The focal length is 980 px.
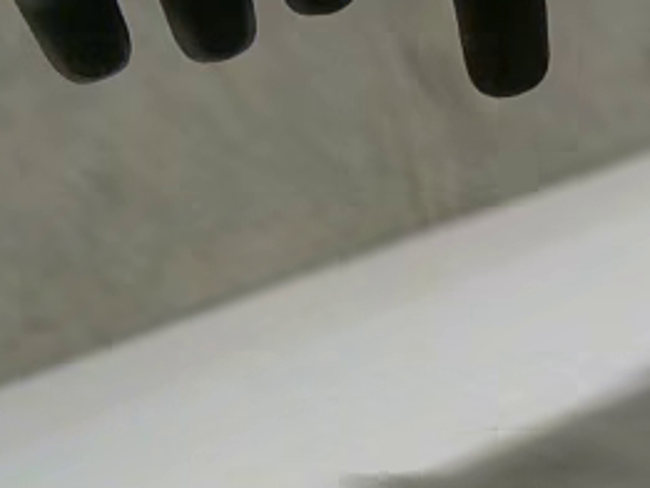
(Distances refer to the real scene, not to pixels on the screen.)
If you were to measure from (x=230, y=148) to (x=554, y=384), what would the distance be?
37.8 centimetres

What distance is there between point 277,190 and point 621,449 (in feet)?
1.42

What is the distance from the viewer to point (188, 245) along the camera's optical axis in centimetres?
68.4

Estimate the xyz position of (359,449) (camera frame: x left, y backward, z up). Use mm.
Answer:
(-13, -355, -75)

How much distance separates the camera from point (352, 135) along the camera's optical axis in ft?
2.31

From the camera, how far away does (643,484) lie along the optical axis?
0.27 meters

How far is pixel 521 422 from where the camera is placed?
33.2 centimetres

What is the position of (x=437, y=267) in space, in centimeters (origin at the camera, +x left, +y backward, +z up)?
(-6.8, -59.1, -1.4)

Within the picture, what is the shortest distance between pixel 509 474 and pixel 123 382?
317 millimetres

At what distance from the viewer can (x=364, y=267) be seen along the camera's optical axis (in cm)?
66.2

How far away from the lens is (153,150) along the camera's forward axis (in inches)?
26.45

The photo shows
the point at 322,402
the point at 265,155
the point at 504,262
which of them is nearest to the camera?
the point at 322,402

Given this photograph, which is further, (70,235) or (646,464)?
(70,235)

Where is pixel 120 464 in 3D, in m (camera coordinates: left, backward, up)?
(0.084, -0.426, -0.093)

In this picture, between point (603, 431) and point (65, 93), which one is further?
point (65, 93)

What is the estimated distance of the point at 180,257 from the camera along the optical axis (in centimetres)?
68.3

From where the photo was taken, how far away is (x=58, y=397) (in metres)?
0.58

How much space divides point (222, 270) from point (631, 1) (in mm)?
373

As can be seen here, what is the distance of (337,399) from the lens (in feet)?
1.36

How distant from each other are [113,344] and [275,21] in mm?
241

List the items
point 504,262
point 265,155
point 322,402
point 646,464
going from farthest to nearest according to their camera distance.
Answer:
point 265,155 > point 504,262 > point 322,402 > point 646,464

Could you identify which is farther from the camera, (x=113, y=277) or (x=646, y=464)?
(x=113, y=277)

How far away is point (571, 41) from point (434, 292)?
0.30 m
